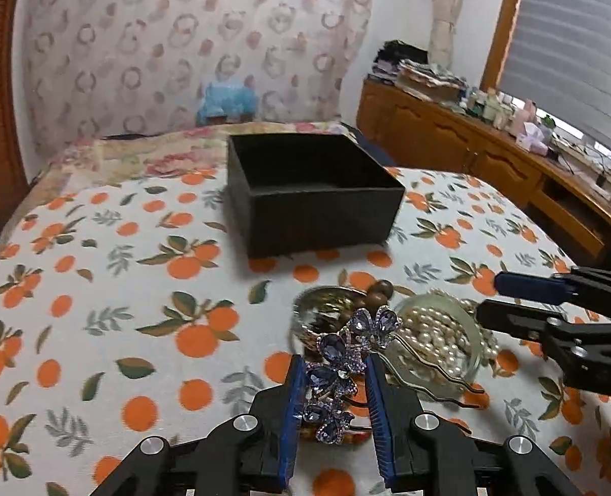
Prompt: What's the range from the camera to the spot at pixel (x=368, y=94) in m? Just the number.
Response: 2.10

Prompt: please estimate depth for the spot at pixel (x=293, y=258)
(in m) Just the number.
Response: 0.24

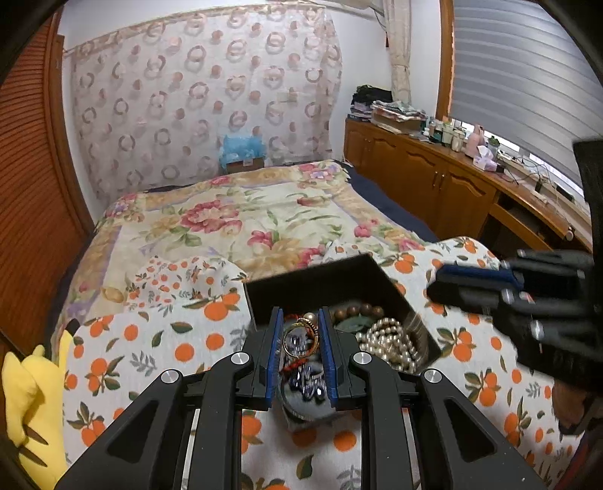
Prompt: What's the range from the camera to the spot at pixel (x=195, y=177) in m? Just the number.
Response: 1.75

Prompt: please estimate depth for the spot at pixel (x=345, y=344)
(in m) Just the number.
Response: 0.09

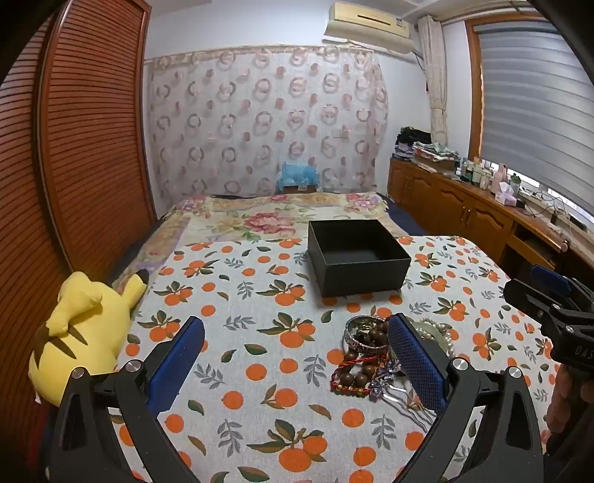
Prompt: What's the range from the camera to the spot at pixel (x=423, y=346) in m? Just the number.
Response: 0.08

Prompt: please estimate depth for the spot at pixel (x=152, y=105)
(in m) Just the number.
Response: 1.50

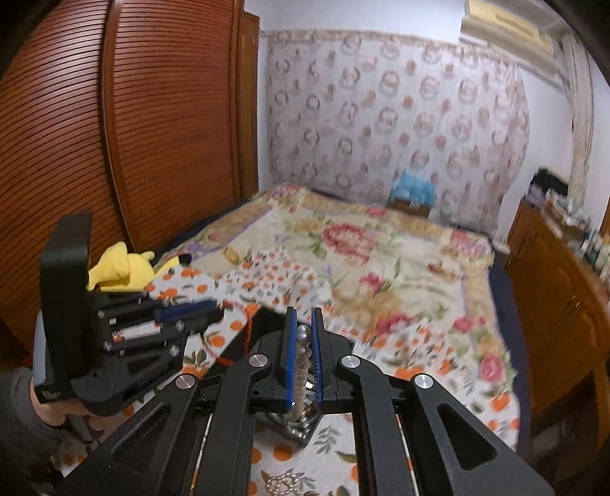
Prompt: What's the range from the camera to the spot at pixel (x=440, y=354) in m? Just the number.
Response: 0.55

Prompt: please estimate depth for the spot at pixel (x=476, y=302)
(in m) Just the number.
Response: 0.74

